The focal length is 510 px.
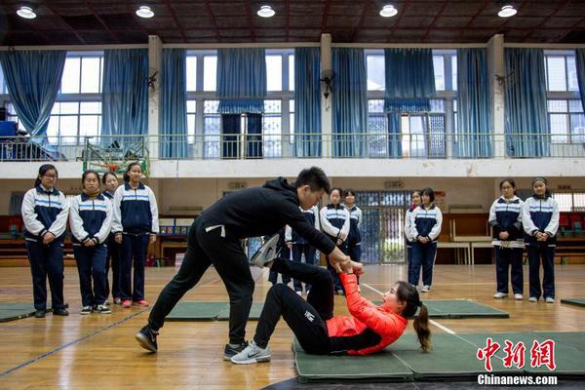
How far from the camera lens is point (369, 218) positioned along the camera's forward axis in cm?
1541

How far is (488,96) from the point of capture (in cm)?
1498

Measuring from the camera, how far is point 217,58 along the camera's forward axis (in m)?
15.1

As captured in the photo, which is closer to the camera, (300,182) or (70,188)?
(300,182)

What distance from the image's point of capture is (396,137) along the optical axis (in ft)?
49.0

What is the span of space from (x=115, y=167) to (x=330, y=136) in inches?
236

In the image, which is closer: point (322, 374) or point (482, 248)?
point (322, 374)

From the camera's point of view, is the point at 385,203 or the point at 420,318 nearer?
the point at 420,318

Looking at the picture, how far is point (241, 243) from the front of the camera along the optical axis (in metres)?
2.98

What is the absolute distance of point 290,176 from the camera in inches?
531

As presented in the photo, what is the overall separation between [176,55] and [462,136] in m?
8.77

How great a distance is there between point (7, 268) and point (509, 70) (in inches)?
587

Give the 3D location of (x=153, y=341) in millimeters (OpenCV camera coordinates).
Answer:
(-836, 883, 3061)

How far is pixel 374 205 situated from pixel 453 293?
9130 mm

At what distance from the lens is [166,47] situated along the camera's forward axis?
49.5 feet

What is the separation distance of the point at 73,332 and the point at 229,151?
11606 mm

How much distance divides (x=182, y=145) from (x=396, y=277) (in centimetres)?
778

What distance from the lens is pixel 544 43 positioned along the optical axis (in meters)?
15.2

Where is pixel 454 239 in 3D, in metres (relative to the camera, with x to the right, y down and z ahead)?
(4.70, 1.29, 14.73)

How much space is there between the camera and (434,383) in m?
2.37

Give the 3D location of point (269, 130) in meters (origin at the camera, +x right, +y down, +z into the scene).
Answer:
(-0.69, -1.96, 15.38)

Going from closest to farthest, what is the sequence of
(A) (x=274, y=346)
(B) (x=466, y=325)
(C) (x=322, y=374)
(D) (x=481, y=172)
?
1. (C) (x=322, y=374)
2. (A) (x=274, y=346)
3. (B) (x=466, y=325)
4. (D) (x=481, y=172)

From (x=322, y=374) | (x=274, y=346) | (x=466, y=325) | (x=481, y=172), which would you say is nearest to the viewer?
(x=322, y=374)
